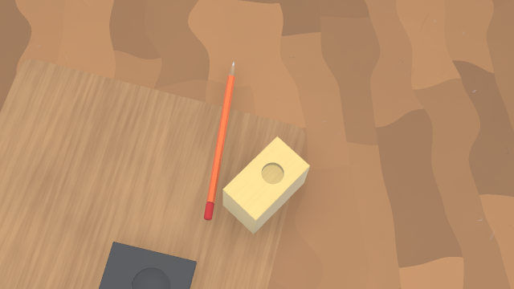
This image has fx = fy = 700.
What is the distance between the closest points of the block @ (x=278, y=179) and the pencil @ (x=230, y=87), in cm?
0.7
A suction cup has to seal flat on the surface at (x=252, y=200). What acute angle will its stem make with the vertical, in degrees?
0
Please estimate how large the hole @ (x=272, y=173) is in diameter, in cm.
1.8
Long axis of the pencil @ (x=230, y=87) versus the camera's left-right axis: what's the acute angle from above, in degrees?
82
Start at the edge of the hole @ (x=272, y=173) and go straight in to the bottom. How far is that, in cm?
0.6
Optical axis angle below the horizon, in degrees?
70
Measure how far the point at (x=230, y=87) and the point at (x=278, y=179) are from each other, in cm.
11.1
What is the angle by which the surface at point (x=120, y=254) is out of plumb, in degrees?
90
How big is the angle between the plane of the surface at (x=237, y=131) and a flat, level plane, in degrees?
0
